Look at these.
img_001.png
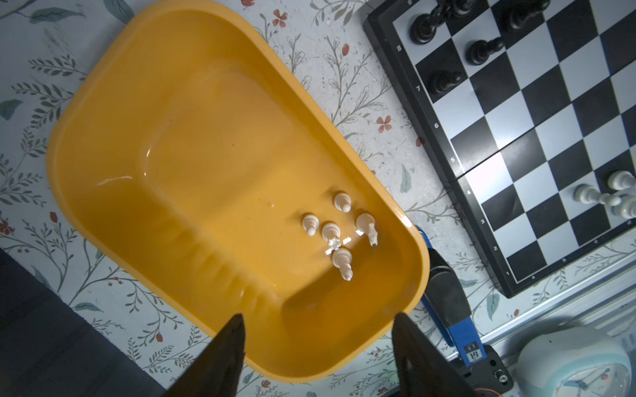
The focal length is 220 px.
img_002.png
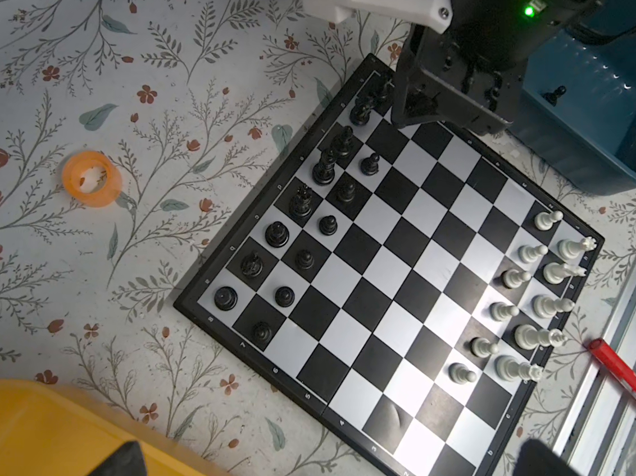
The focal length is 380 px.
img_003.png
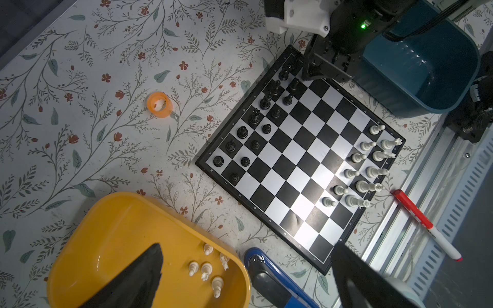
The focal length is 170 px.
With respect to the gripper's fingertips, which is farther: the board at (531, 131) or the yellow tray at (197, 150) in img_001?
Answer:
board
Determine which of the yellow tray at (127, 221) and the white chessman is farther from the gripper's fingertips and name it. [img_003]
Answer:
white chessman
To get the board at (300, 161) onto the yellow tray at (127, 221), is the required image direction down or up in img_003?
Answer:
down
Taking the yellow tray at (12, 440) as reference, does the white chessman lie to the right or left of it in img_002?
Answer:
right
